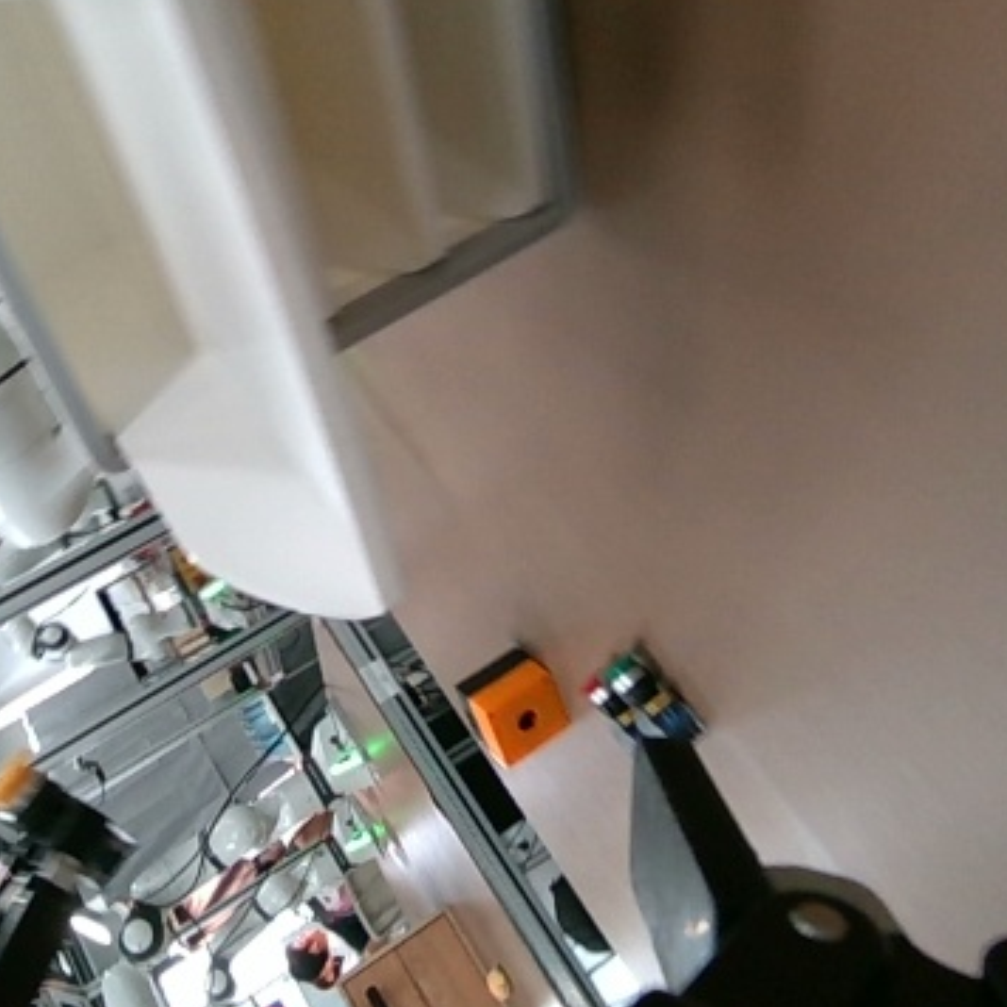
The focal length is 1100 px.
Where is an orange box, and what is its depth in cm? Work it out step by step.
Location: (516, 705)
Edges: (488, 665), (540, 746)
Span in pixels = sqrt((540 - 488)^2 + (746 - 665)^2) = 96 px
Actual span: about 9.4 cm
Depth = focal length * actual span / span in pixels = 1100 * 9.4 / 96 = 107.7 cm
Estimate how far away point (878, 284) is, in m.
0.421
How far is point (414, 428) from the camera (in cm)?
104.8
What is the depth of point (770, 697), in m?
0.667
